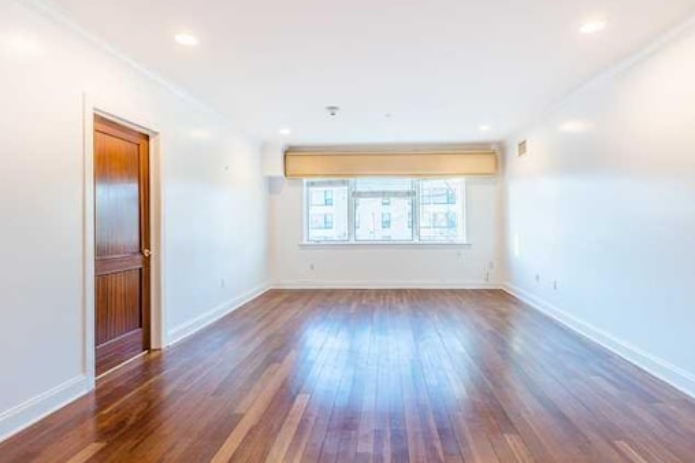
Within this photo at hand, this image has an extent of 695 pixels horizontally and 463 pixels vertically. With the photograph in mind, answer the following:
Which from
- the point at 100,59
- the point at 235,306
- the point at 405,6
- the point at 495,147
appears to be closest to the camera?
the point at 405,6

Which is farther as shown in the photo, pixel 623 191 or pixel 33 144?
pixel 623 191

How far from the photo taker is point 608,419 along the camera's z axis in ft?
7.79

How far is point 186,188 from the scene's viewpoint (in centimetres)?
446

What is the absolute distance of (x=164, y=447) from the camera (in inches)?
87.3

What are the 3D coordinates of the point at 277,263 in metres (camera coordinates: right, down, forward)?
(-1.21, 0.56, 7.50)

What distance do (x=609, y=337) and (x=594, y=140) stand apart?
1.80 meters

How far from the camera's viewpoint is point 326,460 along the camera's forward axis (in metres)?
2.04

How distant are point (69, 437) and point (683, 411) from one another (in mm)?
3463

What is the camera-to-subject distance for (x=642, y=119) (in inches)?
125

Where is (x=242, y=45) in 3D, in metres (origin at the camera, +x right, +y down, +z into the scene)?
(-0.76, -1.36, 3.17)

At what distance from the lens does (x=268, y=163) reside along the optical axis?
7030 millimetres

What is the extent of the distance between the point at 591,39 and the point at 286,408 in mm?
3273

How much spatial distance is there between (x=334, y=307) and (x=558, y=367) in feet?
10.2

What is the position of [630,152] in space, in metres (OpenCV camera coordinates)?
(2.28, -0.64, 3.33)

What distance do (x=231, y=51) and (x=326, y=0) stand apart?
1.07 metres

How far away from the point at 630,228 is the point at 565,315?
157 centimetres

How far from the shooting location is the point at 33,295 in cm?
257

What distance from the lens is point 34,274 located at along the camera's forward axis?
258cm

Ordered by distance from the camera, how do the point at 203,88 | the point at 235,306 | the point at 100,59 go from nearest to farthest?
the point at 100,59
the point at 203,88
the point at 235,306

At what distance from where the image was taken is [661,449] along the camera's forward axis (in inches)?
80.3

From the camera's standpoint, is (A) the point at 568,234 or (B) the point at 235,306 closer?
(A) the point at 568,234

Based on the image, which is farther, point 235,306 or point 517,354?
point 235,306
